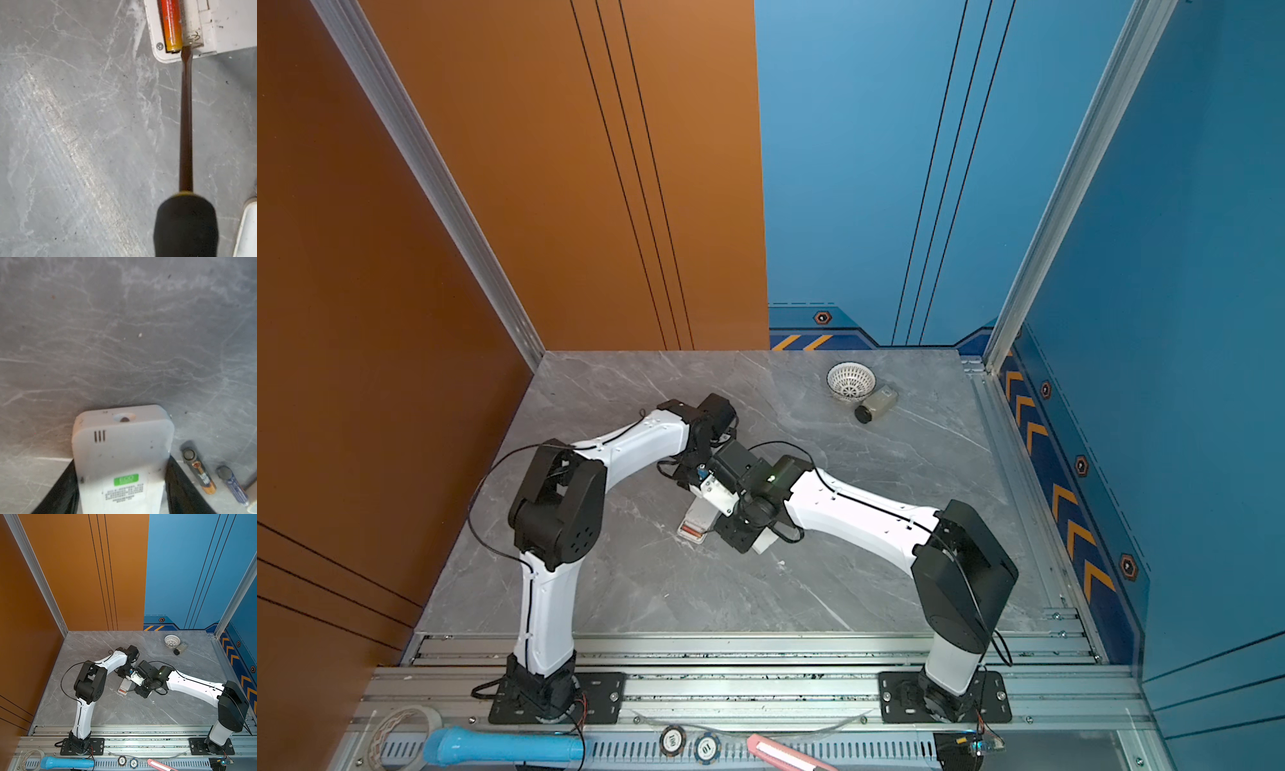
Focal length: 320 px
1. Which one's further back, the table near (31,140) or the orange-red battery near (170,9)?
table
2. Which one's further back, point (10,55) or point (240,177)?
point (10,55)
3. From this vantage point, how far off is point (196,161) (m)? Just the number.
0.193
